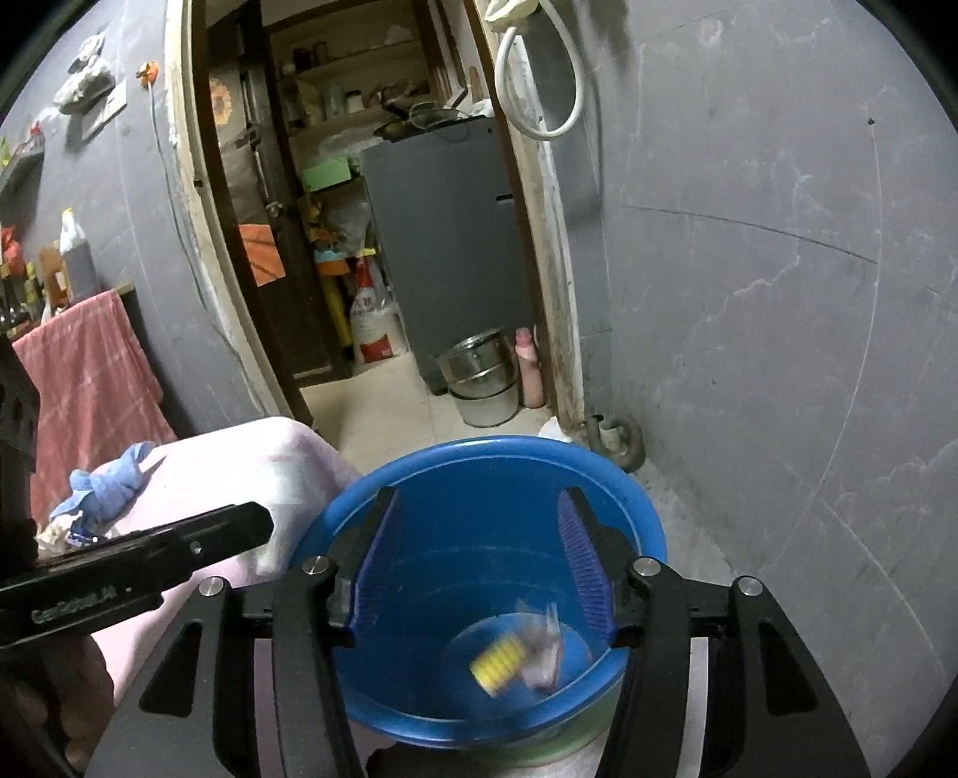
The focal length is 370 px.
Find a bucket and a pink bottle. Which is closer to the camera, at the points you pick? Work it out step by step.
Bucket: at (634, 508), depth ≈ 23.5 cm
Pink bottle: at (530, 370), depth ≈ 104.1 cm
Depths: 23.5 < 104.1
Closer: bucket
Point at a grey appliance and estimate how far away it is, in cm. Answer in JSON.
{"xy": [444, 240], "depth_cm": 103.5}
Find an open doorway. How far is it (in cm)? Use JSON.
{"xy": [382, 240], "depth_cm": 99.1}
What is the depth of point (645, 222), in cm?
55.6
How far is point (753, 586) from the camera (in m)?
0.06
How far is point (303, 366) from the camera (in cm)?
157.0
